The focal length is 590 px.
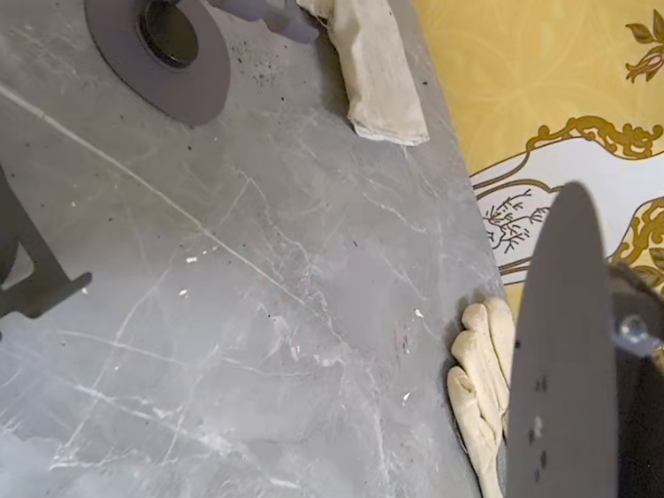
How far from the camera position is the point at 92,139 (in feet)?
0.889

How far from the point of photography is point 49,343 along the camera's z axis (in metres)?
0.231

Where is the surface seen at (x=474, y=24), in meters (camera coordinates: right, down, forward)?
(0.149, -0.216, 0.623)

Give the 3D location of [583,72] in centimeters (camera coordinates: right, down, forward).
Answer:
(24.8, -16.0, 57.8)

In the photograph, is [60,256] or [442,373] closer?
[60,256]

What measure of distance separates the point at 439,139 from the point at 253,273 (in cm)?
29.5

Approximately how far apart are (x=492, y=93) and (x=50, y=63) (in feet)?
1.535

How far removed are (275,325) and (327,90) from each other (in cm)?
18.0

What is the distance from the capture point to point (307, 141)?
0.395 m

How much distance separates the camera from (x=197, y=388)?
0.899 feet

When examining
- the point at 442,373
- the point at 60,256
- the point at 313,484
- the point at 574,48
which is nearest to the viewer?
the point at 60,256

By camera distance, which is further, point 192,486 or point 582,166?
point 582,166

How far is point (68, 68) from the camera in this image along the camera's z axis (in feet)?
0.892

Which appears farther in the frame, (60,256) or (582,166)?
(582,166)

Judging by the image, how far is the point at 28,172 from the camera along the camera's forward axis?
0.244 m

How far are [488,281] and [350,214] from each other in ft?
0.711

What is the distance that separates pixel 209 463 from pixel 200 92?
0.594ft

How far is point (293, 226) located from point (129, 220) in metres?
0.111

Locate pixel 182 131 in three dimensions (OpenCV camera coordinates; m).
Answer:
(-0.075, -0.055, 0.314)

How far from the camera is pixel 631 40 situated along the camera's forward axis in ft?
1.814

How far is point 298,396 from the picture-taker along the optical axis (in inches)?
12.70

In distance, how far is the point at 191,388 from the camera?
0.272 m

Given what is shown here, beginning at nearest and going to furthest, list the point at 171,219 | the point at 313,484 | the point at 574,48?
1. the point at 171,219
2. the point at 313,484
3. the point at 574,48
